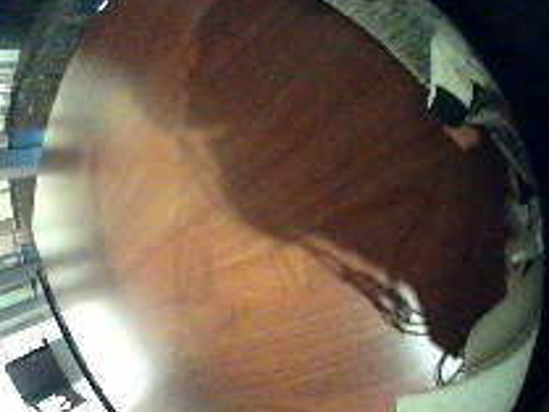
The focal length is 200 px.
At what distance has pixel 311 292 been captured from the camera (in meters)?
0.099

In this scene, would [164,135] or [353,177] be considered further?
[164,135]

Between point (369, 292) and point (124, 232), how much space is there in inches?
7.32

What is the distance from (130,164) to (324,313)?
17.4 cm

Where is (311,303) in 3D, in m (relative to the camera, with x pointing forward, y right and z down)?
(0.099, 0.022, 0.049)

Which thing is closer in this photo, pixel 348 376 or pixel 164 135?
pixel 348 376

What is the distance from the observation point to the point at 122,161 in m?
0.137

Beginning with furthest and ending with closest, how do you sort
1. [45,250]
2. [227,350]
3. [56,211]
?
[45,250], [56,211], [227,350]

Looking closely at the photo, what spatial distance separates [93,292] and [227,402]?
23.2cm

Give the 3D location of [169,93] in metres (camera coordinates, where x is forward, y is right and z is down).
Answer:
(0.120, -0.064, -0.084)

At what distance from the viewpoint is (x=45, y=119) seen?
57.7 centimetres

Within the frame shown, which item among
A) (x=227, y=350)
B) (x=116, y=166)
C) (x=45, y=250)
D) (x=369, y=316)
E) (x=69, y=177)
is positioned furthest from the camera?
(x=45, y=250)

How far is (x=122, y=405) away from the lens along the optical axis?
18.7 cm

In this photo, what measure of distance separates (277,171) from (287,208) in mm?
19

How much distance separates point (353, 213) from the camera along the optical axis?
0.095 m

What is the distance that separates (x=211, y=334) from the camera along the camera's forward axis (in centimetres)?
11.6

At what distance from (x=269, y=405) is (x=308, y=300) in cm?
9.7

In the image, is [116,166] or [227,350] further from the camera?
[116,166]

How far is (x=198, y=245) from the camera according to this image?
0.117 meters

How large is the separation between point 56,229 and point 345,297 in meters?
0.428

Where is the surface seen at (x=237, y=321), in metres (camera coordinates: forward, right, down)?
(0.110, -0.019, 0.073)

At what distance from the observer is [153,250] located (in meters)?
0.129

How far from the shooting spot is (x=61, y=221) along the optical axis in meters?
0.194
